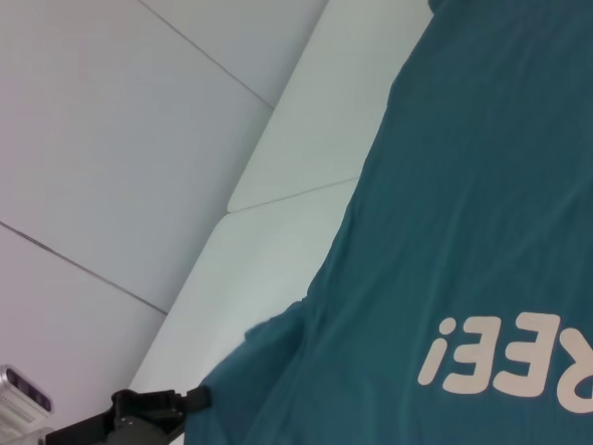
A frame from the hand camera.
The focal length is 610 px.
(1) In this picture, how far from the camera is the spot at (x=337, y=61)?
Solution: 35.2 inches
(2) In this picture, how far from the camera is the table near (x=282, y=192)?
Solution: 31.0 inches
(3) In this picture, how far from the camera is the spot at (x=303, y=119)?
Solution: 34.4 inches
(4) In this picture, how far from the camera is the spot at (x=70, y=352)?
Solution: 33.1 inches
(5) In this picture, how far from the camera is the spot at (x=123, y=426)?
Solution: 19.2 inches
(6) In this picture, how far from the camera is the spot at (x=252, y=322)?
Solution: 26.0 inches
